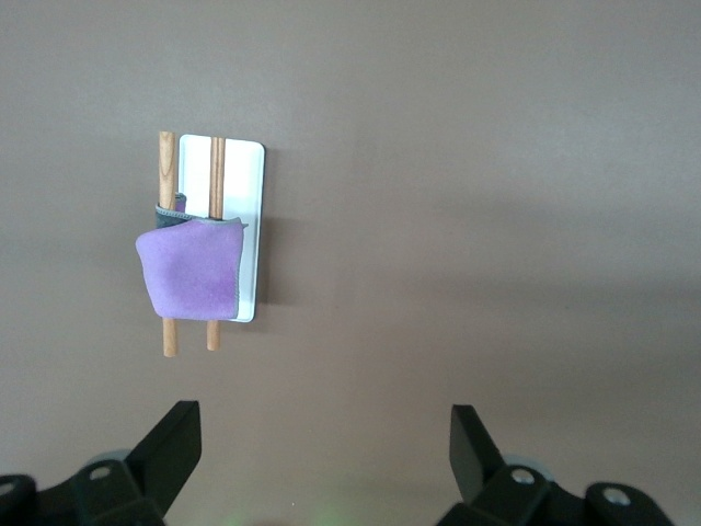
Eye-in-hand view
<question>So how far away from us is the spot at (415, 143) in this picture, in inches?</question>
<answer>20.8 inches.</answer>
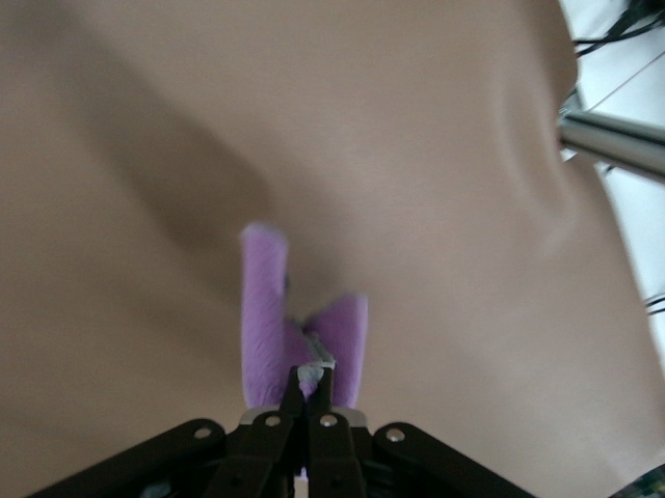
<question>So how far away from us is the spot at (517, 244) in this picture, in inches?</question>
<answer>23.2 inches.</answer>
